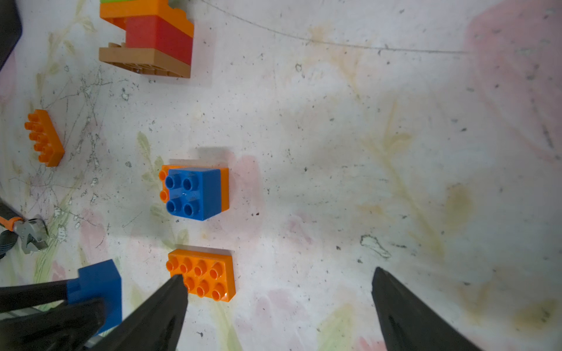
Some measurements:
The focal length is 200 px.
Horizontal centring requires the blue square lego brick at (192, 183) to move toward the right.
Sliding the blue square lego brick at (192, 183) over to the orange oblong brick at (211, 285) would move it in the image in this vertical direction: down.
